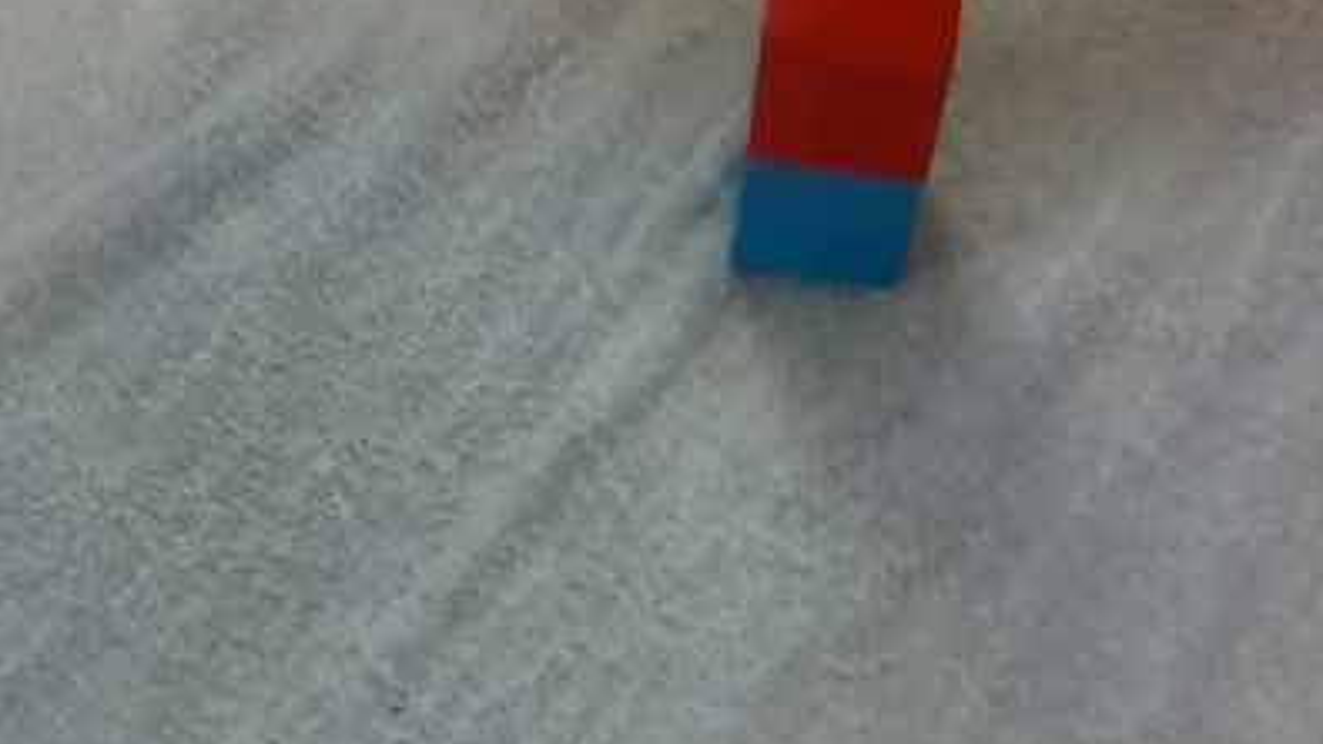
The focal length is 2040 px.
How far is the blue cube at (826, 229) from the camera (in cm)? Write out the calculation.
True size ≈ 3.8 cm
Endpoints: (735, 218), (908, 239)
Size in the image = √((908 - 735)² + (239 - 218)²) = 174 px
Depth = focal length · true size / size in the image = 2040 · 3.8 / 174 = 44.6 cm
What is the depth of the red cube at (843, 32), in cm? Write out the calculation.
True size ≈ 3.8 cm
Endpoints: (763, 23), (956, 46)
Size in the image = √((956 - 763)² + (46 - 23)²) = 194 px
Depth = focal length · true size / size in the image = 2040 · 3.8 / 194 = 40.0 cm
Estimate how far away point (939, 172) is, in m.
0.479
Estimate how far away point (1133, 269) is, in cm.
46.4
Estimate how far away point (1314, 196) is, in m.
0.476
